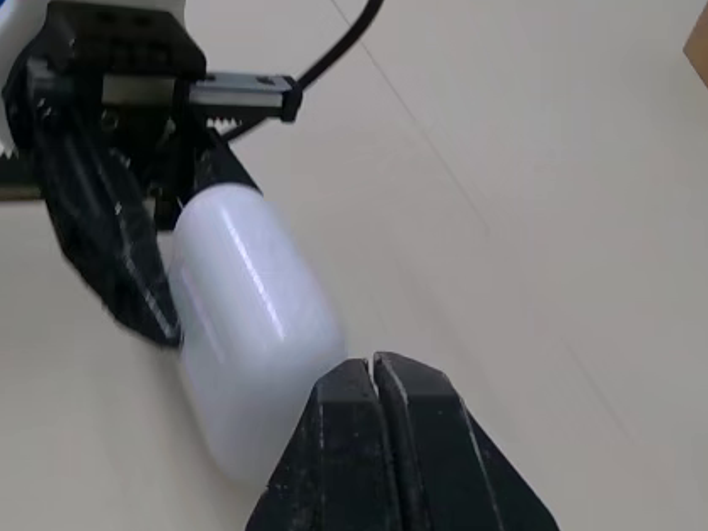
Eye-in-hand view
<question>Where along the depth axis is the point at (x=446, y=218), counting from the camera? Use a full sentence.</question>
<answer>By my estimate, the point at (x=446, y=218) is 40.6 cm from the camera.</answer>
<question>Depth check: is the point at (x=176, y=271) in front of the case near (x=254, y=325) from the camera's point of view?</question>
<answer>No.</answer>
<question>Quick one: depth of the point at (x=110, y=440)? Use a full sentence.</question>
<answer>By my estimate, the point at (x=110, y=440) is 25.6 cm from the camera.</answer>
<question>Any idea how far the point at (x=446, y=218) is from the case near (x=254, y=325)? Use a full sentence.</question>
<answer>The straight-line distance between the point at (x=446, y=218) and the case near (x=254, y=325) is 30.1 cm.</answer>
<question>How far back from the lens is the point at (x=573, y=389)? Use a full sentence.</question>
<answer>The z-distance from the camera to the point at (x=573, y=389) is 32.5 cm.</answer>
